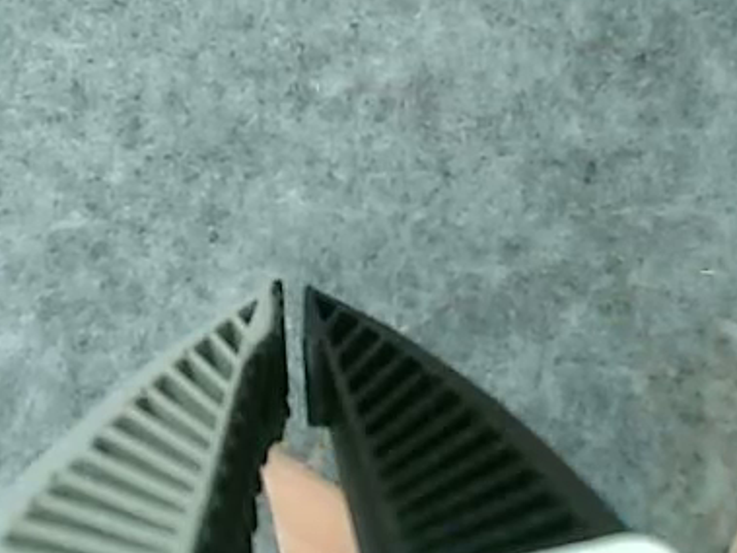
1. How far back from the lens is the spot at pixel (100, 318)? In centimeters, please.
Approximately 16.5 centimeters.
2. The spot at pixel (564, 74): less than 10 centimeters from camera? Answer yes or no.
No.
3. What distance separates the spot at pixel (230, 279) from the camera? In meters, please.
I'd estimate 0.168 meters.
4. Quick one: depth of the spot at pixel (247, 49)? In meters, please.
Its depth is about 0.168 meters.
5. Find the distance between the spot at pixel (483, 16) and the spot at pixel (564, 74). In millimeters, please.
Straight line: 21 millimeters.
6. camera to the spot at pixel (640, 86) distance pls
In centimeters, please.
Roughly 18.0 centimeters.
